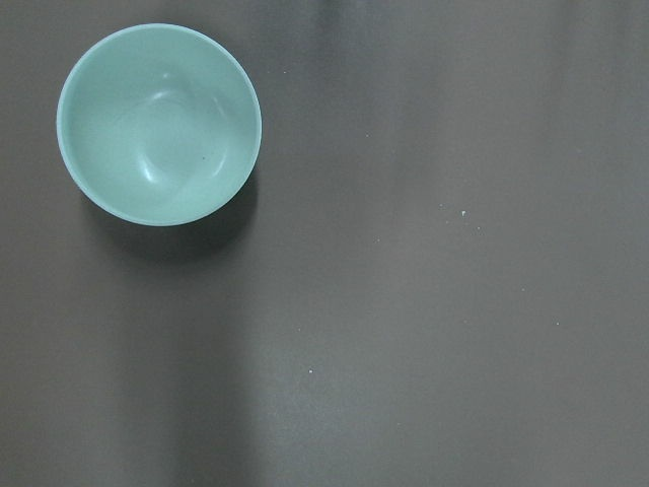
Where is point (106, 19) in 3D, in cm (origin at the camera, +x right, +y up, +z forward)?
(-17.1, 17.4, 36.5)

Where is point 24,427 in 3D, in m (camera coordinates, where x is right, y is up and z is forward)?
(-0.234, -0.144, 0.363)

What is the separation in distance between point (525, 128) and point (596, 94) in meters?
0.068

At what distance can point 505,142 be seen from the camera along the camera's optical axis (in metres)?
0.387

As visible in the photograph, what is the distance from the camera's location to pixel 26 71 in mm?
361

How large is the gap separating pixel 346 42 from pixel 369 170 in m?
0.105

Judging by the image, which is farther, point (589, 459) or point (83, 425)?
point (589, 459)

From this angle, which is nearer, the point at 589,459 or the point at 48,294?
the point at 48,294

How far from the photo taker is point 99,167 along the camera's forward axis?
1.102 ft

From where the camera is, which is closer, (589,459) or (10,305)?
(10,305)

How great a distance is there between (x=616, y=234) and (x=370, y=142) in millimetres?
222

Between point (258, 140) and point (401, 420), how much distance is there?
24.8 cm

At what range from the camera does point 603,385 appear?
0.394 metres

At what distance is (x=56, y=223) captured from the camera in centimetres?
36.3

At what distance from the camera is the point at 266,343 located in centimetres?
37.5

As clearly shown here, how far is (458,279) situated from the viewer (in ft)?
1.265

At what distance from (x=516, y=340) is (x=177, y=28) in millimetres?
350

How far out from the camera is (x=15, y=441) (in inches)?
14.26

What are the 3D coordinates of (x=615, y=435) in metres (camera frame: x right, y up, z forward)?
(0.245, -0.164, 0.395)

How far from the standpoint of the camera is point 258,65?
0.374 meters

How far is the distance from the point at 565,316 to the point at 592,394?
0.071 m
